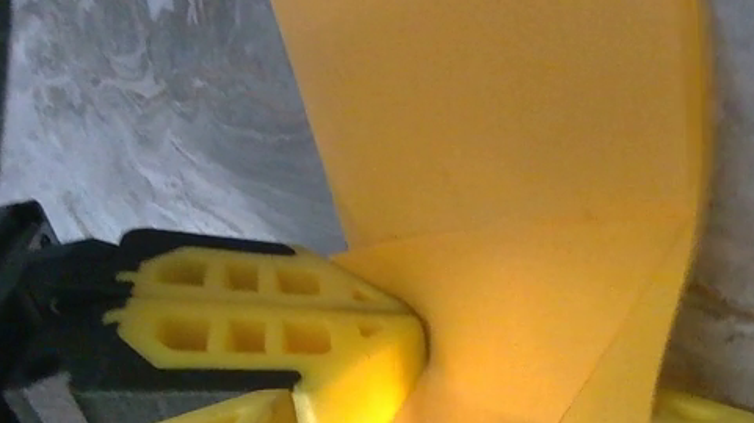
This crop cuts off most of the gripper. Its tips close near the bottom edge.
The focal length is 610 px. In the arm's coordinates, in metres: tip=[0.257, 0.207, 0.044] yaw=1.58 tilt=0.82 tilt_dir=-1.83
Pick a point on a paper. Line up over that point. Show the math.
Paper: pixel (494, 90)
Spot straight below the gripper: (563, 350)
Offset right in the picture ≈ -0.018 m
Offset up in the picture ≈ 0.047 m
Picture right, in the arm's axes = (cos(yaw), sin(yaw)) = (cos(1.58), sin(1.58)) = (-0.009, 1.000)
Picture up, in the arm's axes = (-sin(yaw), cos(yaw)) = (-1.000, -0.009)
Move = offset right * picture right + offset up * picture up = -0.018 * (-0.009, 1.000) + 0.047 * (-1.000, -0.009) = (-0.047, -0.018) m
Target = tip + move = (0.257, 0.207) + (-0.047, -0.018) = (0.210, 0.189) m
Distance to move = sqrt((-0.047)^2 + (-0.018)^2) = 0.050 m
Lined up already (within 0.02 m)? 0.050 >= 0.02, so no
